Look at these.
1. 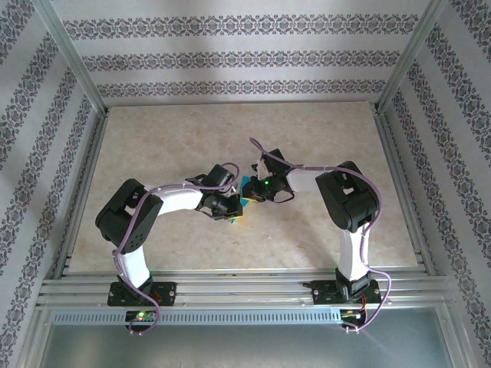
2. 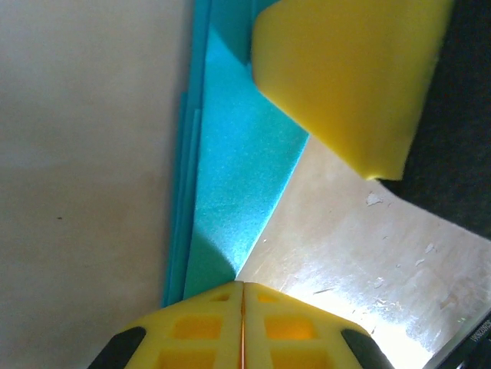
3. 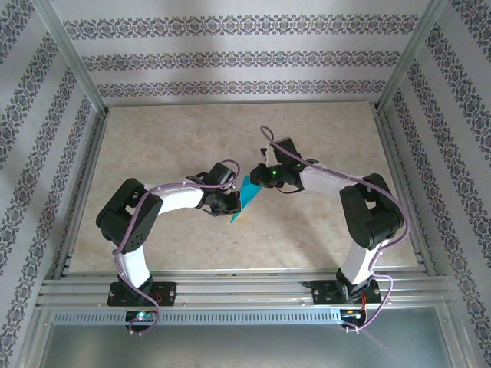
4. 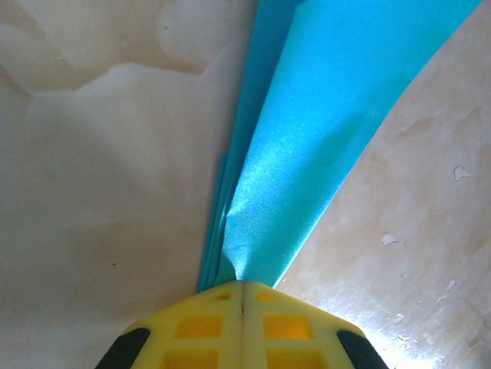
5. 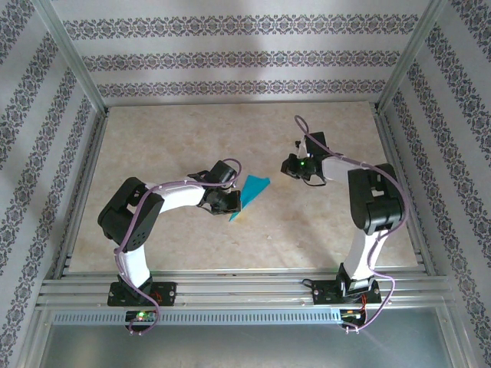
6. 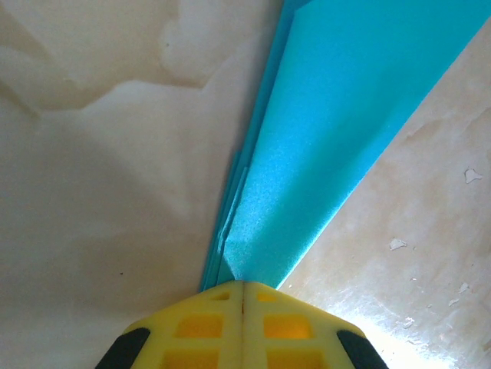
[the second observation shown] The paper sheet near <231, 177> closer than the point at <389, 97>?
No
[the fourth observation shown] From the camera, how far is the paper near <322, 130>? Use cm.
8.6 centimeters
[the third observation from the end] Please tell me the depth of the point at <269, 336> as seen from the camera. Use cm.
7.1 centimeters
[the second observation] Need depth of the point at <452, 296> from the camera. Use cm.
23.7 centimeters
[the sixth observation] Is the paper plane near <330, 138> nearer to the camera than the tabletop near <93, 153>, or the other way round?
The tabletop
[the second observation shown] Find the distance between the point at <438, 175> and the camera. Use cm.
4.3 centimeters
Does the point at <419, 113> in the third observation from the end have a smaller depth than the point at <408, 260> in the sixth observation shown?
Yes
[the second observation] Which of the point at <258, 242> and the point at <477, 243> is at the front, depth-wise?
The point at <258, 242>
